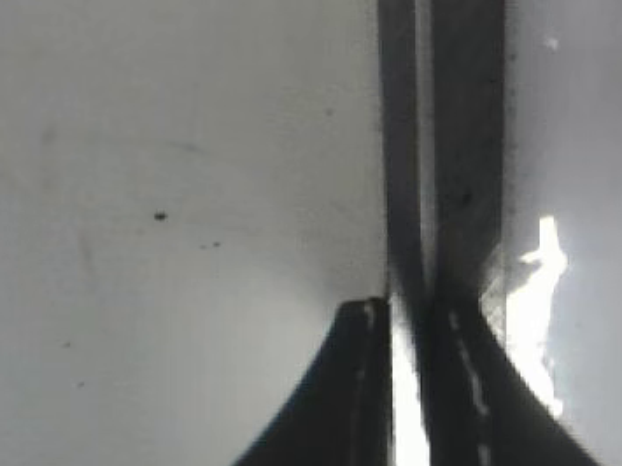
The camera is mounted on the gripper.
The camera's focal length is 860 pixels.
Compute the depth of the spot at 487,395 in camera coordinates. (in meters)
0.094

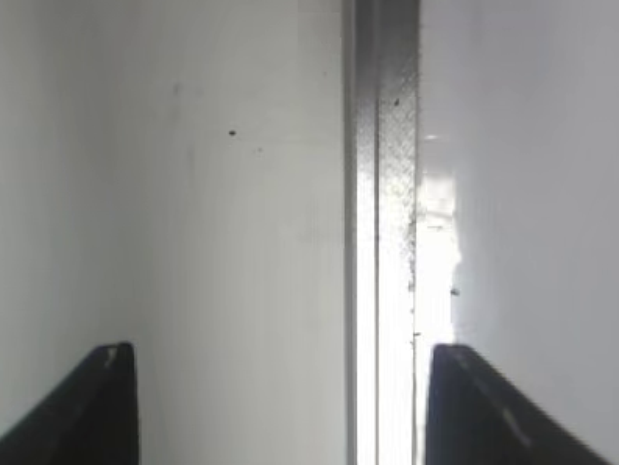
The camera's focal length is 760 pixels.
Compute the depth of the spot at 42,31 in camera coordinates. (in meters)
0.203

